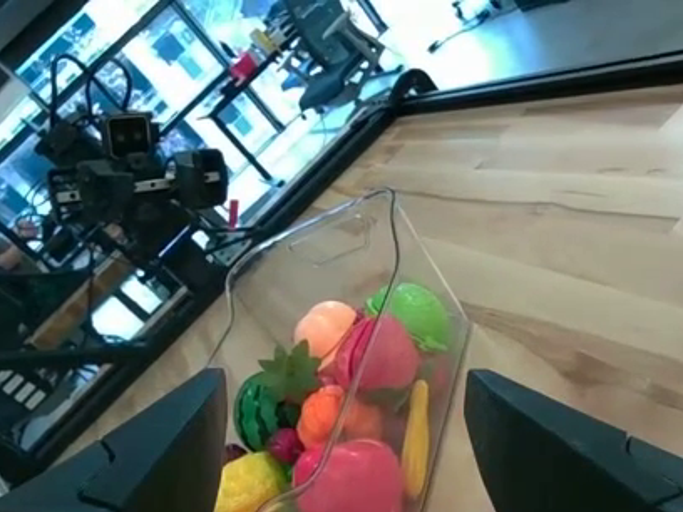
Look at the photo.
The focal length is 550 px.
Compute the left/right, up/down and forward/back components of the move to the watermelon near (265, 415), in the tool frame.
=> left 3.8 cm / down 12.8 cm / forward 19.0 cm
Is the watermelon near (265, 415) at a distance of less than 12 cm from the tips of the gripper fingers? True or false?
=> false
